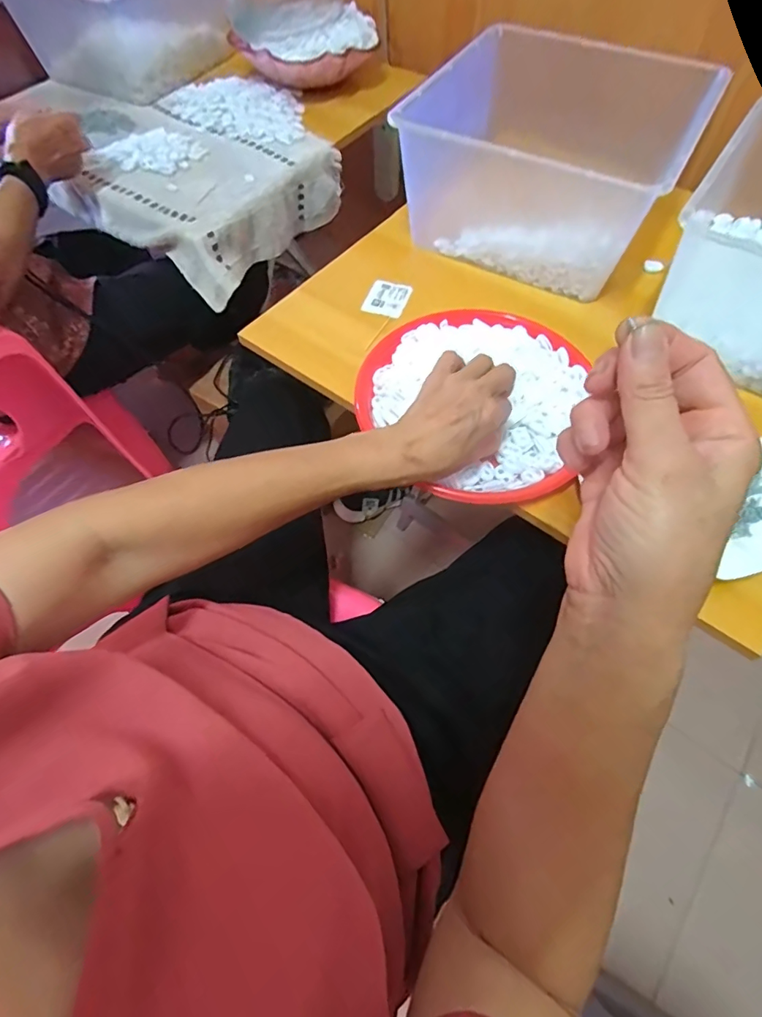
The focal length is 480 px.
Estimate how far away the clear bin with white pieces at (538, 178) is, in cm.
58.2
